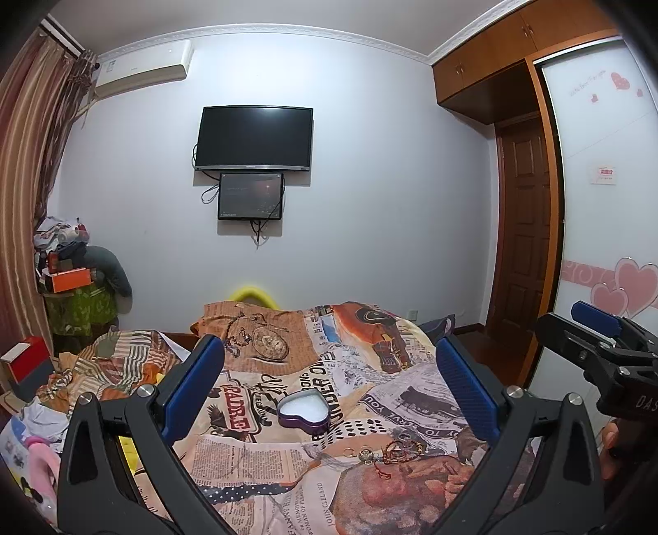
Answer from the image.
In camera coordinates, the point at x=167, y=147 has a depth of 1.3m.
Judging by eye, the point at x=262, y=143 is 1.4m from the camera.
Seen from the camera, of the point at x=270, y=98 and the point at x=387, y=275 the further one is the point at x=387, y=275.
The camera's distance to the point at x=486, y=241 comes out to 2.0m.
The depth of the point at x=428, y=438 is 0.3m.
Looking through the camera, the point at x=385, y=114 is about 1.6m away.
